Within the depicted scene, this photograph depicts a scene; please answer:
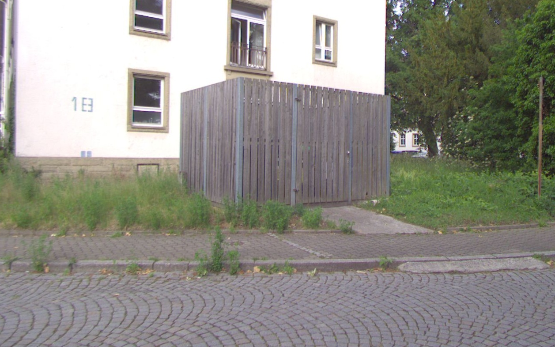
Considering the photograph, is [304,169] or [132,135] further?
[132,135]

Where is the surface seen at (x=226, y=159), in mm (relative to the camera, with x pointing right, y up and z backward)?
(-1002, 278, -8833)

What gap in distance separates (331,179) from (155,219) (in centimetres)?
379

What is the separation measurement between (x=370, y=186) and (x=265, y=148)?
2.93 metres

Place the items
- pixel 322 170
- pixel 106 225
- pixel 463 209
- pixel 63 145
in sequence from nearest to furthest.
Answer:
pixel 106 225 < pixel 463 209 < pixel 322 170 < pixel 63 145

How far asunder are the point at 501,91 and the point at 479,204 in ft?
32.1

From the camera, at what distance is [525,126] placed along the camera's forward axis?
46.5ft

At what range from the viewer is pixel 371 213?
29.6ft

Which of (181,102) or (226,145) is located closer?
(226,145)

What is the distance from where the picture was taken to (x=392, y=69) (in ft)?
117

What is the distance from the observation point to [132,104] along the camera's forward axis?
54.9 feet

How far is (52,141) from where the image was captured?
1526 cm

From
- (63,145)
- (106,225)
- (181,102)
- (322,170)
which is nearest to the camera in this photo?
(106,225)

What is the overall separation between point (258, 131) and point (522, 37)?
35.1 ft

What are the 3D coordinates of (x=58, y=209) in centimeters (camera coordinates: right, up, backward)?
(-380, -59, -794)

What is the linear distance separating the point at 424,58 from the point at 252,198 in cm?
1886

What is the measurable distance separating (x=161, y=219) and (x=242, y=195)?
5.04 ft

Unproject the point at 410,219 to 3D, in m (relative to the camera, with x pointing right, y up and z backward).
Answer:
(2.58, -0.86, -8.42)

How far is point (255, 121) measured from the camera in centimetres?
855

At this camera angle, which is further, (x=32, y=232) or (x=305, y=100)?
(x=305, y=100)

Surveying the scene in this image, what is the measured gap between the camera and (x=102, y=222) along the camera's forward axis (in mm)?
7748

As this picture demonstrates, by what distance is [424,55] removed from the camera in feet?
78.6

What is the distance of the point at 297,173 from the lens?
29.7ft
